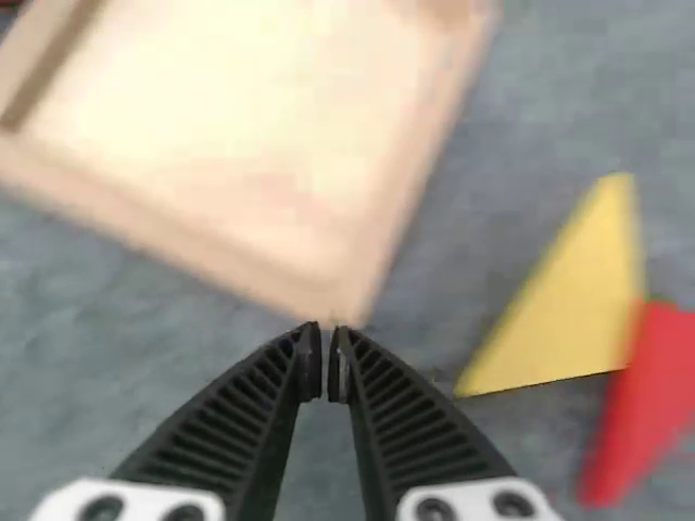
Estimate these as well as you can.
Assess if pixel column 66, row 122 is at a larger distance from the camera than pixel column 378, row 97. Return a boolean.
False
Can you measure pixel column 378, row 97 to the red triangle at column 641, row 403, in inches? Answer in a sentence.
It comes to 5.4 inches.
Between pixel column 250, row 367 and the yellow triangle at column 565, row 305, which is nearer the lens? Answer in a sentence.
Pixel column 250, row 367 is the nearer one.
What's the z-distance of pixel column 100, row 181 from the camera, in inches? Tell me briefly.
Around 5.4 inches.
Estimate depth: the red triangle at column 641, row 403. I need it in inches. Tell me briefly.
Roughly 6.6 inches from the viewpoint.
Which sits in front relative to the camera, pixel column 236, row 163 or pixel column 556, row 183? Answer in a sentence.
That's pixel column 236, row 163.
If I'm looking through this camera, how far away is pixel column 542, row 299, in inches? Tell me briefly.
Around 6.5 inches.
